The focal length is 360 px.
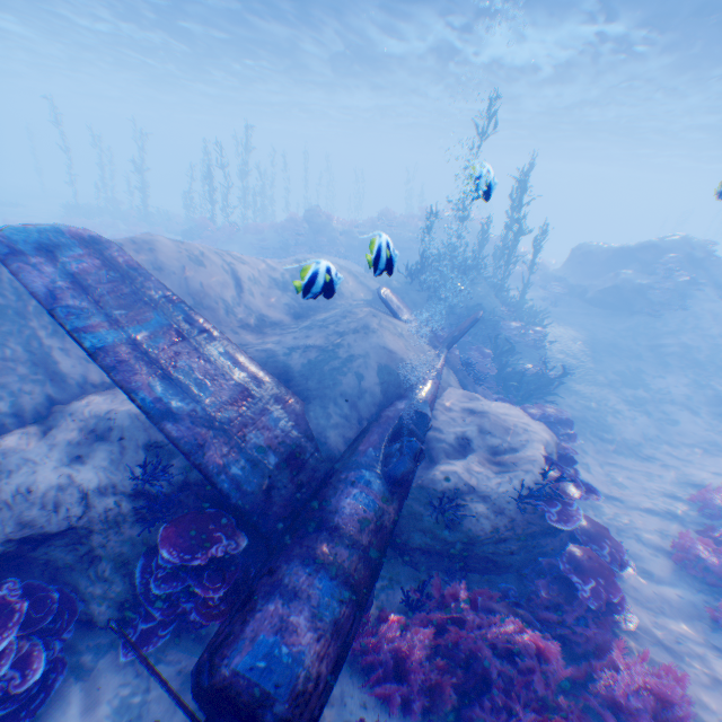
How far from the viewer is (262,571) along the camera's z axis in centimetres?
454

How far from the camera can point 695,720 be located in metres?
4.97

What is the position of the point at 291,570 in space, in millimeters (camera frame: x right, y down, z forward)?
(-831, 2507, 4324)

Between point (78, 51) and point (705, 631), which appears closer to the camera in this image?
point (705, 631)

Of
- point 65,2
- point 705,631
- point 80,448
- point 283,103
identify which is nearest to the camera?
point 80,448

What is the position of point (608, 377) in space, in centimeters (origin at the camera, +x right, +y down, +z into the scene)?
(1005, 66, 1466)

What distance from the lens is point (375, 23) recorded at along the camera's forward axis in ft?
60.4

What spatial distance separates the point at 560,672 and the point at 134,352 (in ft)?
24.6

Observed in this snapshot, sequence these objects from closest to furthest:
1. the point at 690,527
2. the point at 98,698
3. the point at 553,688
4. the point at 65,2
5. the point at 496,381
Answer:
the point at 98,698
the point at 553,688
the point at 690,527
the point at 496,381
the point at 65,2

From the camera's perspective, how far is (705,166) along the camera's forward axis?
46.2 meters

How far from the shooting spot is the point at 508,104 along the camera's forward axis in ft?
97.7

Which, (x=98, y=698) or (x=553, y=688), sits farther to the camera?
(x=553, y=688)

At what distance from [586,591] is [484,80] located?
3031 cm

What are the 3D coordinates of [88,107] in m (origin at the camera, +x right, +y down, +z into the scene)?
(-49.15, -45.69, 65.12)

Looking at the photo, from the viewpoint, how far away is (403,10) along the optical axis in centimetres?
1681

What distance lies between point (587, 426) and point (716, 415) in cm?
490

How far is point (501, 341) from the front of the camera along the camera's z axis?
14406 mm

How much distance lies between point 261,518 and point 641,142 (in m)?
50.9

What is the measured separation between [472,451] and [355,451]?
2.55 meters

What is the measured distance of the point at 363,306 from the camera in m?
10.3

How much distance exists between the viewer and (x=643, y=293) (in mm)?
17328

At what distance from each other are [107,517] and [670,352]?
64.7 feet

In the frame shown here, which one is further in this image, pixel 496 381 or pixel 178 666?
pixel 496 381
